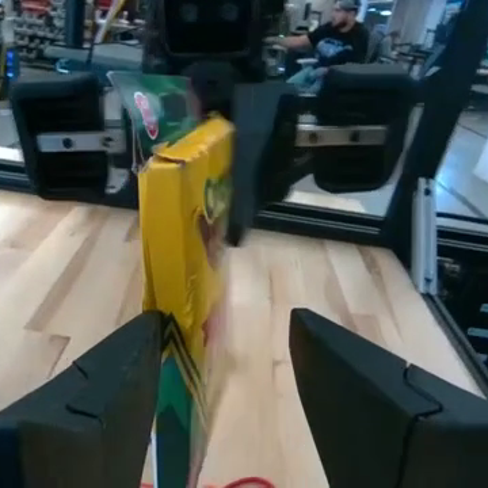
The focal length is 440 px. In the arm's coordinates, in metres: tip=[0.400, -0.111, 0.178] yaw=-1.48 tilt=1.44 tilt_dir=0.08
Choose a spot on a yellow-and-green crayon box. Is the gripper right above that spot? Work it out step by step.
Yellow-and-green crayon box: pixel (190, 232)
Where the gripper would land: below the image
Error right in the image ≈ -0.012 m
Error up in the image ≈ 0.006 m
Image right, in the arm's axes = (cos(yaw), sin(yaw)) = (cos(-1.48), sin(-1.48)) = (0.091, -0.996)
Image up, in the arm's axes = (-sin(yaw), cos(yaw)) = (0.996, 0.091)
Move = error right · image right + error up · image up = -0.012 · (0.091, -0.996) + 0.006 · (0.996, 0.091) = (0.005, 0.012) m
New position = tip + move = (0.400, -0.111) + (0.005, 0.012) = (0.405, -0.099) m
Length of the move = √(0.005² + 0.012²) = 0.013 m
Lined up (within 0.02 m)? 0.013 < 0.02, so yes
